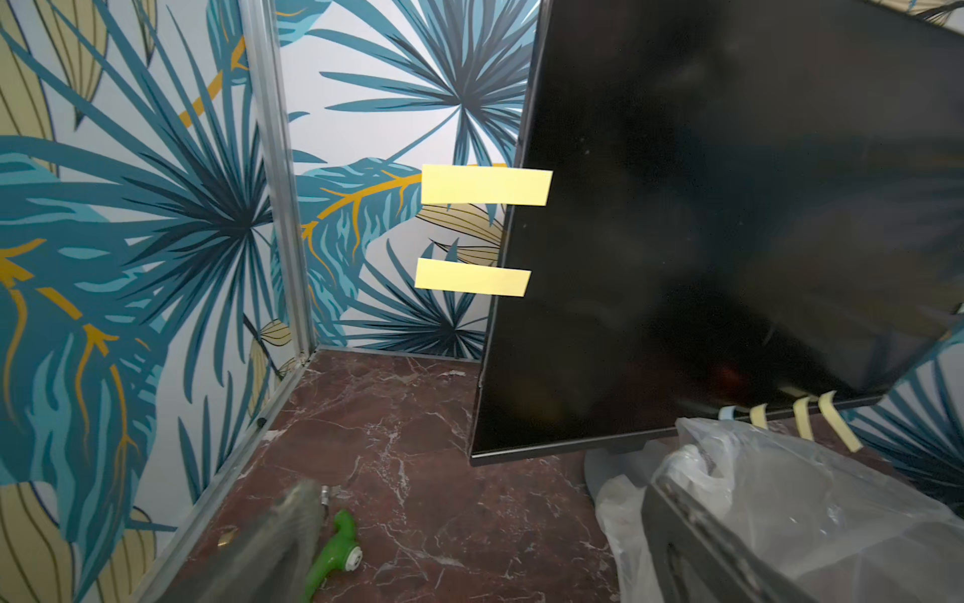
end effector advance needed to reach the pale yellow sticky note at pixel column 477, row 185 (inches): 5.1
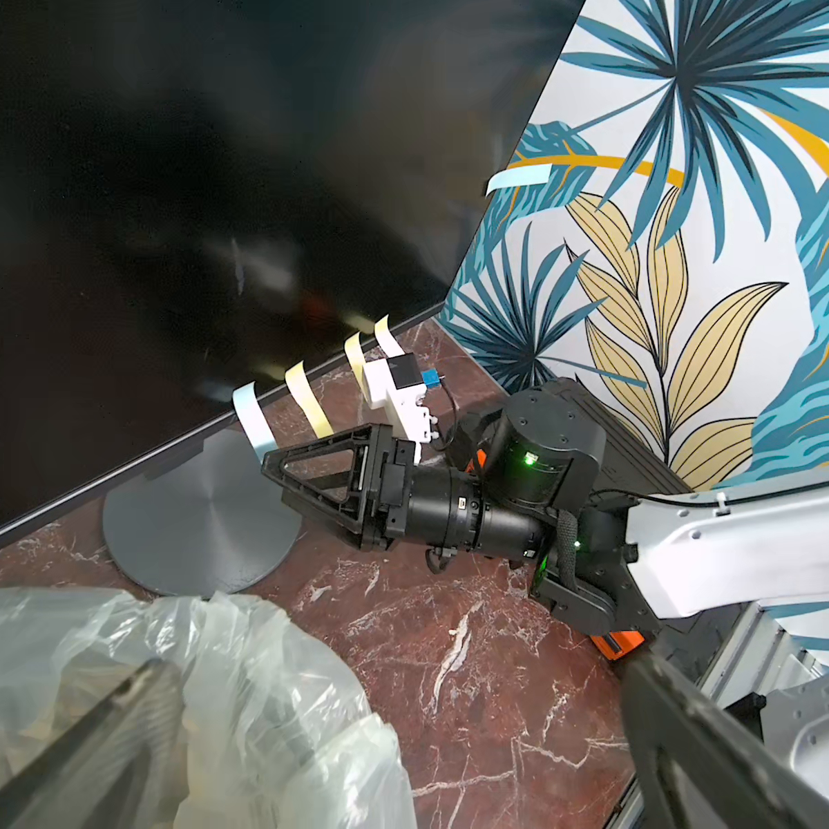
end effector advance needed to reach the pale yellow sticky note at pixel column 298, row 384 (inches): 12.4
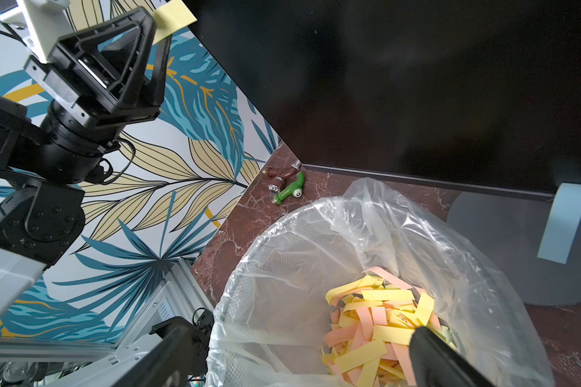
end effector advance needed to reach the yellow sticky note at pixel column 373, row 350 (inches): 5.9
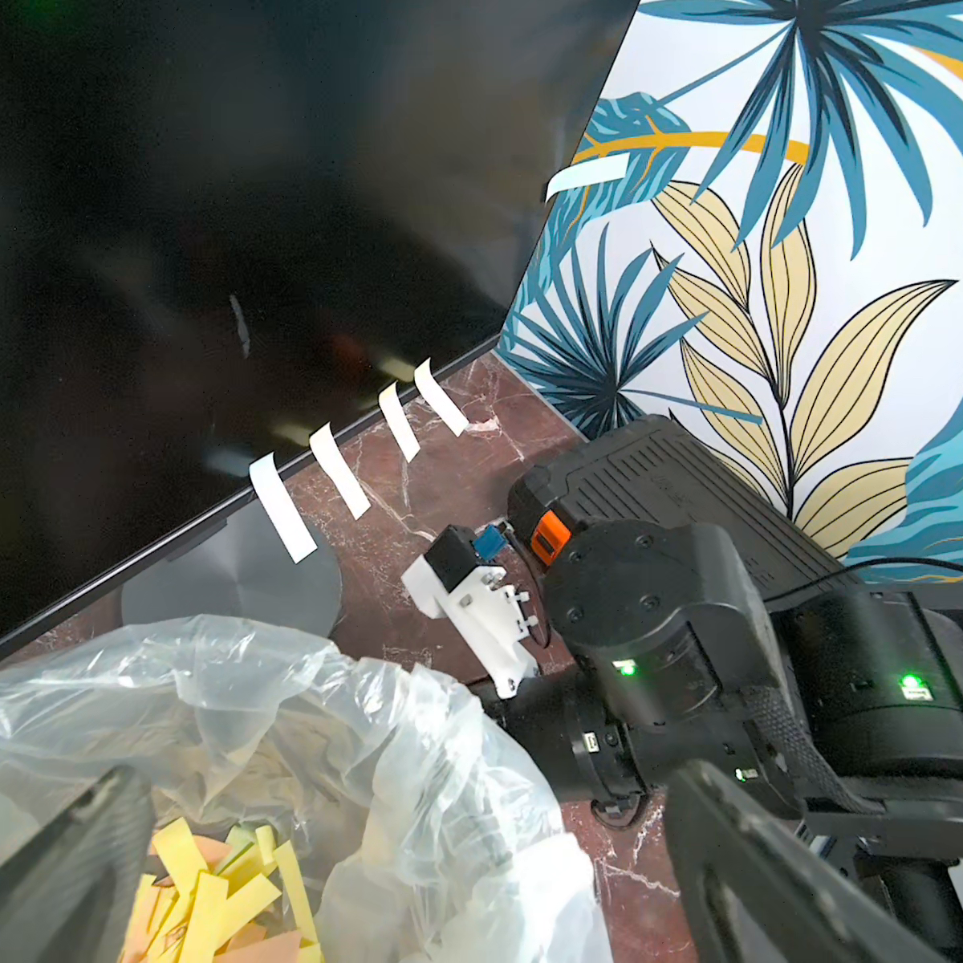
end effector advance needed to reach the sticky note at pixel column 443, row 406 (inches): 15.8
